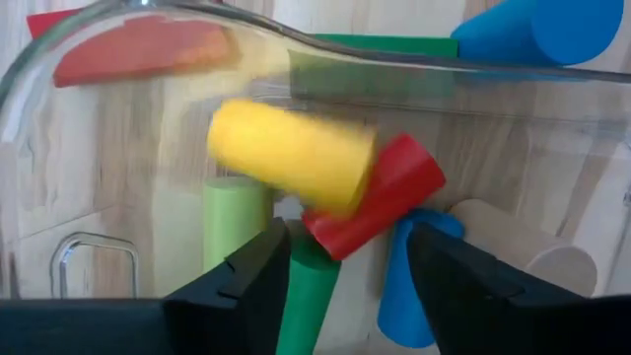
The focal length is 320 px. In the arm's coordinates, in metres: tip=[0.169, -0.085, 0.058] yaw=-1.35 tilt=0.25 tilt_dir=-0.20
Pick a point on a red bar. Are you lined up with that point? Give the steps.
Red bar: at (138, 47)
Going straight down, the gripper lands at: (339, 223)
Gap right in the picture ~ -0.079 m
Gap up in the picture ~ 0.070 m
Picture right, in the arm's axes = (cos(yaw), sin(yaw)) = (cos(-1.35), sin(-1.35)) = (0.219, -0.976)
Picture up, in the arm's axes = (-sin(yaw), cos(yaw)) = (0.976, 0.219)
Move = gap right * picture right + gap up * picture up = -0.079 * (0.219, -0.976) + 0.070 * (0.976, 0.219) = (0.051, 0.092) m
New position = tip + move = (0.169, -0.085) + (0.051, 0.092) = (0.220, 0.007) m
Distance to move = sqrt(0.051**2 + 0.092**2) = 0.105 m
Lined up (within 0.02 m)? 0.105 >= 0.02, so no
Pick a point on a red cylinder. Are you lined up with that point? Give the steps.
Red cylinder: at (380, 194)
Going straight down, the gripper lands at: (339, 223)
Gap right in the picture ~ 0.015 m
Gap up in the picture ~ 0.012 m
Picture right, in the arm's axes = (cos(yaw), sin(yaw)) = (cos(-1.35), sin(-1.35)) = (0.219, -0.976)
Picture up, in the arm's axes = (-sin(yaw), cos(yaw)) = (0.976, 0.219)
Move = gap right * picture right + gap up * picture up = 0.015 * (0.219, -0.976) + 0.012 * (0.976, 0.219) = (0.015, -0.012) m
New position = tip + move = (0.169, -0.085) + (0.015, -0.012) = (0.184, -0.097) m
Distance to move = sqrt(0.015**2 + (-0.012)**2) = 0.019 m
Lined up (within 0.02 m)? 0.019 < 0.02, so yes
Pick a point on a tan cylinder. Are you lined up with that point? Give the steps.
Tan cylinder: at (527, 251)
Going straight down, the gripper lands at: (339, 223)
Gap right in the picture ~ 0.067 m
Gap up in the picture ~ -0.008 m
Picture right, in the arm's axes = (cos(yaw), sin(yaw)) = (cos(-1.35), sin(-1.35)) = (0.219, -0.976)
Picture up, in the arm's axes = (-sin(yaw), cos(yaw)) = (0.976, 0.219)
Move = gap right * picture right + gap up * picture up = 0.067 * (0.219, -0.976) + (-0.008) * (0.976, 0.219) = (0.007, -0.067) m
New position = tip + move = (0.169, -0.085) + (0.007, -0.067) = (0.176, -0.152) m
Distance to move = sqrt(0.007**2 + (-0.067)**2) = 0.067 m
Lined up (within 0.02 m)? 0.067 >= 0.02, so no
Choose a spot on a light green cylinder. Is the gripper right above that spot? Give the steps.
Light green cylinder: at (235, 217)
Going straight down, the gripper lands at: (339, 223)
Gap right in the picture ~ -0.042 m
Gap up in the picture ~ 0.002 m
Picture right, in the arm's axes = (cos(yaw), sin(yaw)) = (cos(-1.35), sin(-1.35)) = (0.219, -0.976)
Picture up, in the arm's axes = (-sin(yaw), cos(yaw)) = (0.976, 0.219)
Move = gap right * picture right + gap up * picture up = -0.042 * (0.219, -0.976) + 0.002 * (0.976, 0.219) = (-0.007, 0.041) m
New position = tip + move = (0.169, -0.085) + (-0.007, 0.041) = (0.162, -0.044) m
Distance to move = sqrt((-0.007)**2 + 0.041**2) = 0.042 m
Lined up (within 0.02 m)? 0.042 >= 0.02, so no
